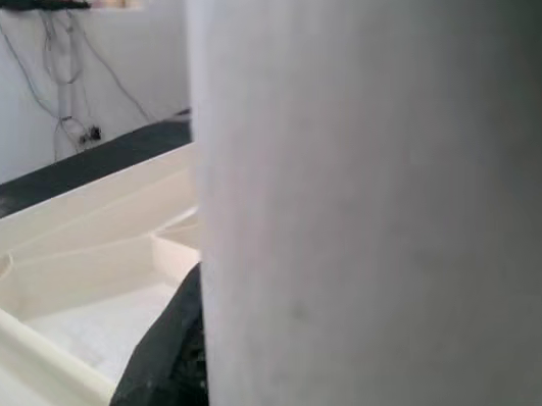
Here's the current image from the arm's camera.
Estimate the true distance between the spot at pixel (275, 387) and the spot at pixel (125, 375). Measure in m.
0.025 m

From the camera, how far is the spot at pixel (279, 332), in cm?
5.8 cm

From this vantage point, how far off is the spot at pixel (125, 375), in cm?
6.7 cm

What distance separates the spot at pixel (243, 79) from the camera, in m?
0.051 m

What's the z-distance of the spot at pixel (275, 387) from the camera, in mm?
62 mm

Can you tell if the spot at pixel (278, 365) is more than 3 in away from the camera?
no

